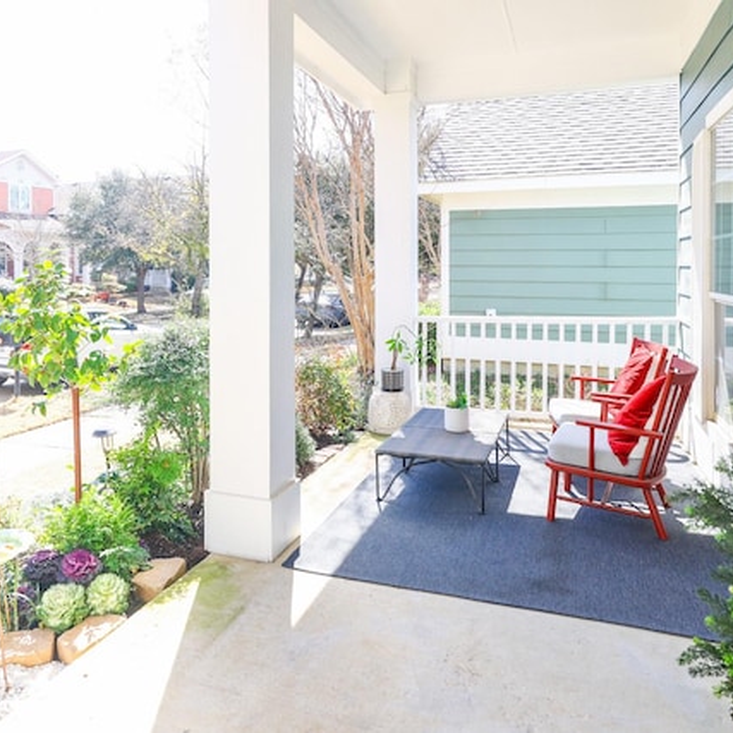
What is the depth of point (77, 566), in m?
3.00
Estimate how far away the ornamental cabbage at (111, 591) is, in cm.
290.8
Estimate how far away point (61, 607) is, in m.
2.79
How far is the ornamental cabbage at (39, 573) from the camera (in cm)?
309.8
